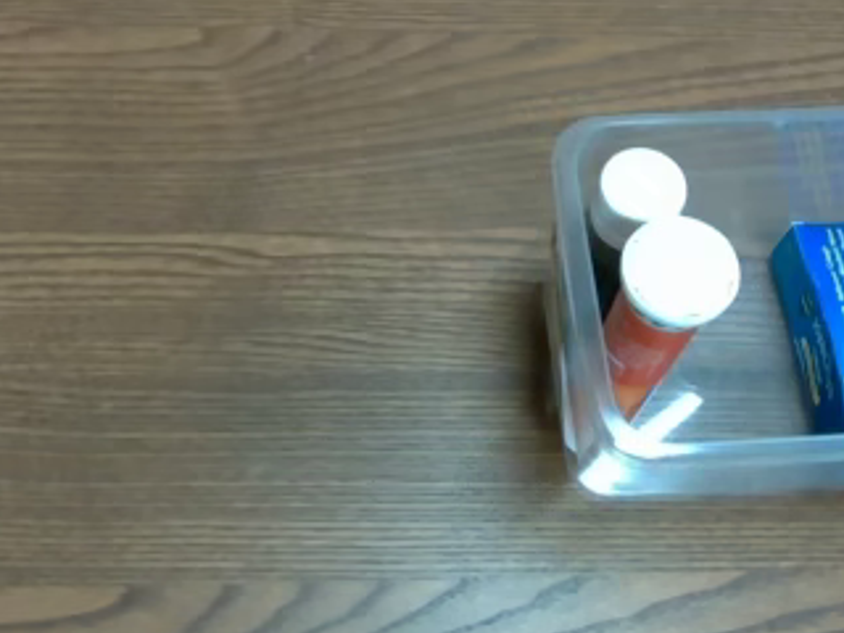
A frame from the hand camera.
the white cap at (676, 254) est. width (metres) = 0.03
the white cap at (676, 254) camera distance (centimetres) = 25
